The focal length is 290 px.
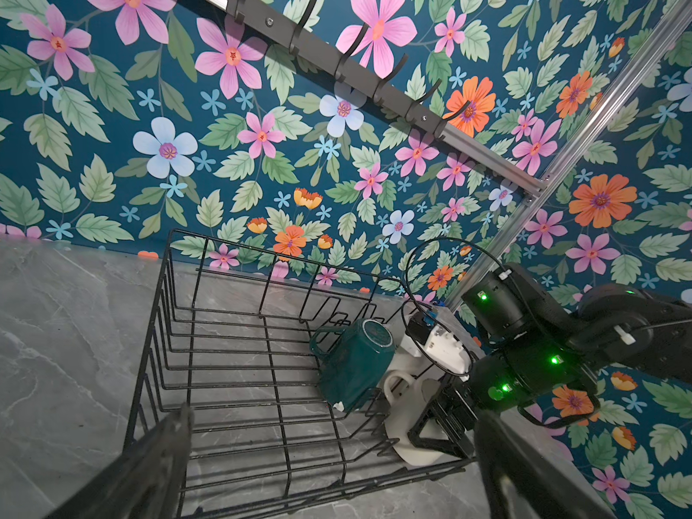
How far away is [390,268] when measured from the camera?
79.1cm

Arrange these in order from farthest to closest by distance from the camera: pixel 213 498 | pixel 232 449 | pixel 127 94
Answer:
pixel 127 94
pixel 232 449
pixel 213 498

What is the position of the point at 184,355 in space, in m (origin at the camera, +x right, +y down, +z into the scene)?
(-0.226, 0.125, 0.392)

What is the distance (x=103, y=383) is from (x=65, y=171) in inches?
11.98

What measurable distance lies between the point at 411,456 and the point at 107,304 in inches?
18.52

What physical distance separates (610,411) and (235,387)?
0.760m

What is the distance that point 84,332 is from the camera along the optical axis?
0.351 m

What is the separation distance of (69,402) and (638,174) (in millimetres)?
1046

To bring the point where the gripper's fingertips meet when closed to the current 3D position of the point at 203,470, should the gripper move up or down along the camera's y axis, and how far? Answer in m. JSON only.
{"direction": "down", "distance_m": 0.162}

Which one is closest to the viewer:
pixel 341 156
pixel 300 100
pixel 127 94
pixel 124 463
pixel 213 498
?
pixel 124 463

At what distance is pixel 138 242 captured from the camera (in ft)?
1.653

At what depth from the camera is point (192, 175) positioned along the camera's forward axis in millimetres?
483

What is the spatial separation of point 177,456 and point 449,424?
0.315 m

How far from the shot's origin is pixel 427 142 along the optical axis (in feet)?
2.024

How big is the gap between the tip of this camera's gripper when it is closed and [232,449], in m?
0.314

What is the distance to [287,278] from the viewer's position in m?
0.673

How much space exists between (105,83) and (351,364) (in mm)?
486

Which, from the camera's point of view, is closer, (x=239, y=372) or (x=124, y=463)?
(x=124, y=463)

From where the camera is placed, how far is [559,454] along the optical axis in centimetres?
62.8

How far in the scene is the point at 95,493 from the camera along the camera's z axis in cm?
6.4

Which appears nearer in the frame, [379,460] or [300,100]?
[379,460]

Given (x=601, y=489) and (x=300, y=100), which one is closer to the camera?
(x=300, y=100)

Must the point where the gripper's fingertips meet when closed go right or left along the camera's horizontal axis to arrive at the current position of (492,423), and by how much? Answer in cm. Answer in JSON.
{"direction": "right", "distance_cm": 4.4}

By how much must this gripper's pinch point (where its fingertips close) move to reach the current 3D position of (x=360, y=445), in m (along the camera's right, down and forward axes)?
(0.025, 0.201, 0.326)

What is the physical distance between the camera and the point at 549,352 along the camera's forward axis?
296 mm

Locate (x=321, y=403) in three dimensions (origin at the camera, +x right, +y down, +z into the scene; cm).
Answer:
(-3.8, 20.6, 44.0)

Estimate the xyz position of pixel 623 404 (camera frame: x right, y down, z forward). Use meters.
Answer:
(0.568, 0.278, 0.619)
